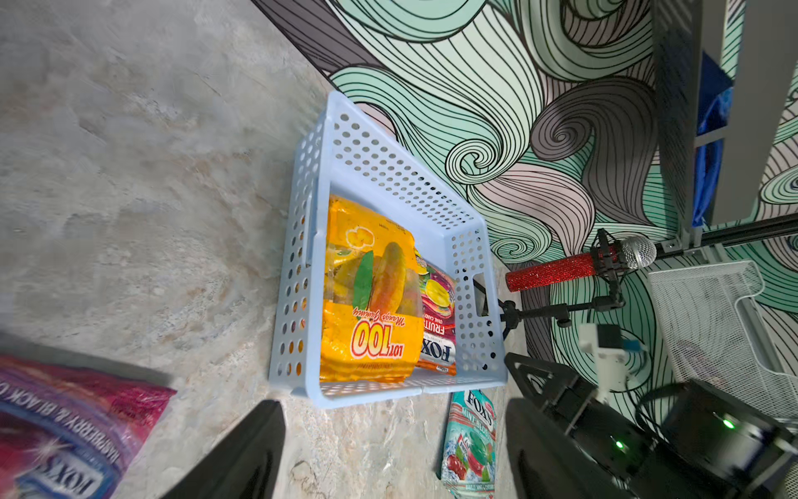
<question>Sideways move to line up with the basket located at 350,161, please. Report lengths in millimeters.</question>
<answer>left: 57 mm</answer>
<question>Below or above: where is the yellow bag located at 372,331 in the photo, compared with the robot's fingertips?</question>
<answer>above</answer>
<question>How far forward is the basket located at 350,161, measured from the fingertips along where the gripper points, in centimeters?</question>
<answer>approximately 31.4 cm</answer>
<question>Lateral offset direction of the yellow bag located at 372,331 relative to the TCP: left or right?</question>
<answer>left</answer>
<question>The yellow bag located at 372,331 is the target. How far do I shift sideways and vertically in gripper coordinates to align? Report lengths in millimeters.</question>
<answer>left: 21 mm and down: 93 mm</answer>
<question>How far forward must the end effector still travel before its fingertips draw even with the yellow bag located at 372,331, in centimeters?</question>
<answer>approximately 14.3 cm</answer>
